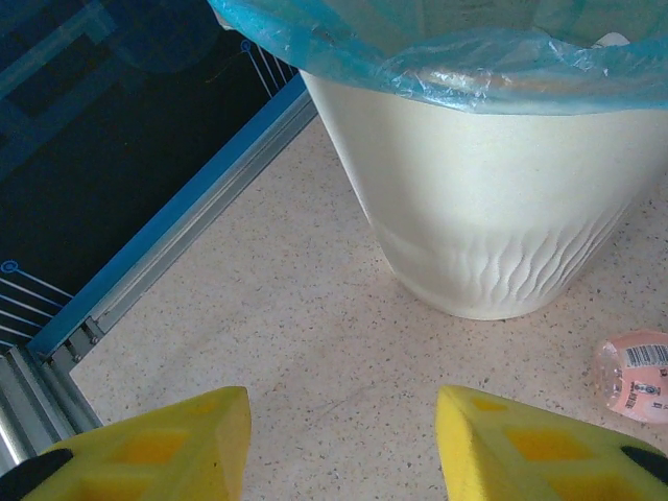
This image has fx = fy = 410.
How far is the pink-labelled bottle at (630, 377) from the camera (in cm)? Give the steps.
Real span ≈ 6.5 cm
Edges: (630, 332), (630, 418)
Apparent span = 418 - 332 = 86 px
Distance from the camera = focal length · real span / apparent span = 410 · 6.5 / 86 = 31.0 cm
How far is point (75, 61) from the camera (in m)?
0.443
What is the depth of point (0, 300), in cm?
50.7
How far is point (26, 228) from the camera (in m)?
0.488
